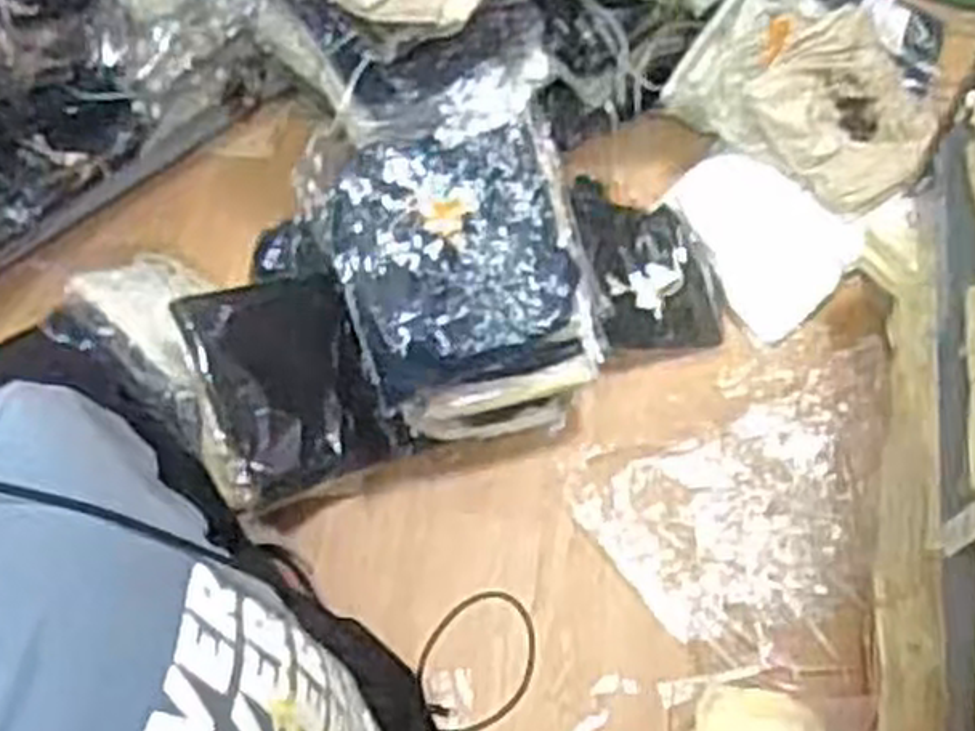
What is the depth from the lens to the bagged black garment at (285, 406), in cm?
152.9
